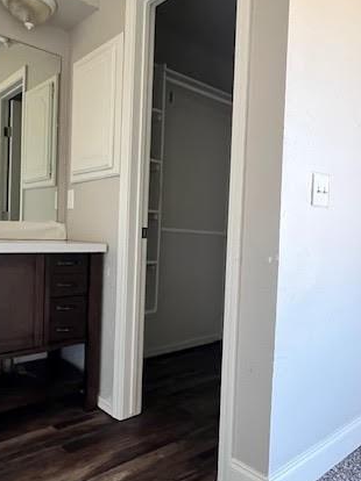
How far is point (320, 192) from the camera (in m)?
1.428
